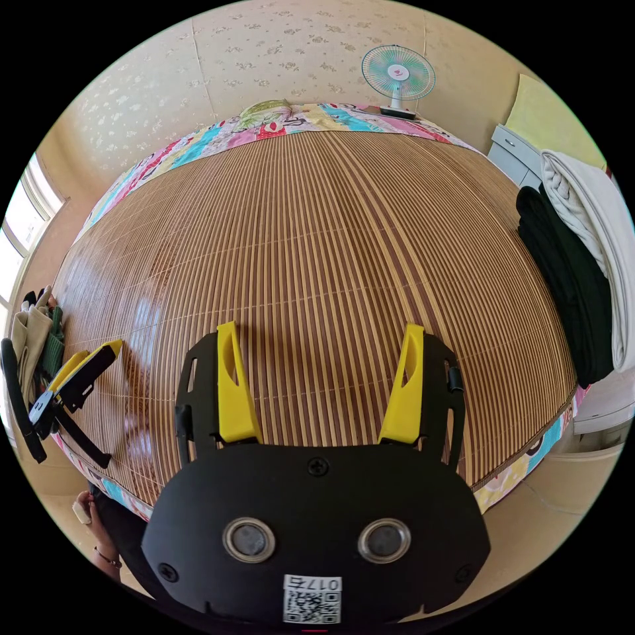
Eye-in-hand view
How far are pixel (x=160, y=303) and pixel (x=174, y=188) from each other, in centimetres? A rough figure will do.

44

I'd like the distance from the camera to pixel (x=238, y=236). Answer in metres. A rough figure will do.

0.25

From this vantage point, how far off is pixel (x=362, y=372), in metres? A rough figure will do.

0.17

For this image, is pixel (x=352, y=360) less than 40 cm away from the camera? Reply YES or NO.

YES

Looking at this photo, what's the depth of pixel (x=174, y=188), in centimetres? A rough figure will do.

36

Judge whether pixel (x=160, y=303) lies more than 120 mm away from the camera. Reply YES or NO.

YES

